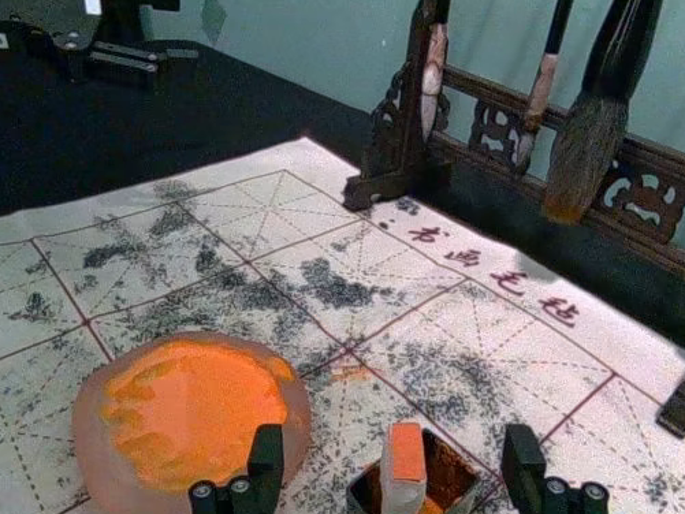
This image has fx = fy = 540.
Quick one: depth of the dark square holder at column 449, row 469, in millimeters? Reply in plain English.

The distance from the camera to the dark square holder at column 449, row 469 is 183 mm.

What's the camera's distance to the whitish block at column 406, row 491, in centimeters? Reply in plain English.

The range from the camera to the whitish block at column 406, row 491 is 14.0 cm.

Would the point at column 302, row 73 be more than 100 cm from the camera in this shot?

No

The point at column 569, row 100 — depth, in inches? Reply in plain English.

The point at column 569, row 100 sits 16.4 in from the camera.

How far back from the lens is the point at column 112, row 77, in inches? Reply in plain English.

Measured from the camera, the point at column 112, row 77 is 12.3 in away.

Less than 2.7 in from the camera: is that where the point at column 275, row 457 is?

No

